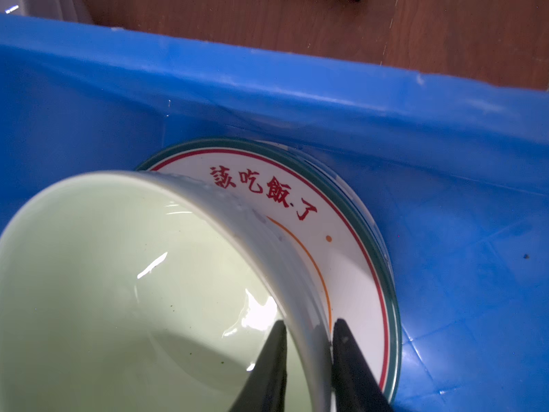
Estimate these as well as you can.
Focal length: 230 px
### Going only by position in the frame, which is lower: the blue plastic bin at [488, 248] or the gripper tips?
The gripper tips.

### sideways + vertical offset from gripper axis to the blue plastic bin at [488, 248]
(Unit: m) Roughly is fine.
Right: 0.11 metres, up: 0.00 metres.

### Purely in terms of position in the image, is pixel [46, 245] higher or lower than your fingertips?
Higher.

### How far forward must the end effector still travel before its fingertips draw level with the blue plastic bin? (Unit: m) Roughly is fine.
0.05 metres.

